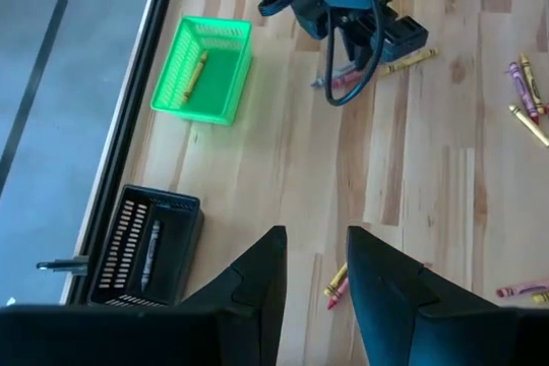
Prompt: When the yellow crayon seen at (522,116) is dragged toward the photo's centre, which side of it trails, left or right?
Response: right

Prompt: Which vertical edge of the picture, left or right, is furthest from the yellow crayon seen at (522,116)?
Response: left

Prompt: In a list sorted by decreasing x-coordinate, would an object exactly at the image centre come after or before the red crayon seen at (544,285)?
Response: after

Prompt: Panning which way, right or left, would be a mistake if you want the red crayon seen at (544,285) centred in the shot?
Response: left

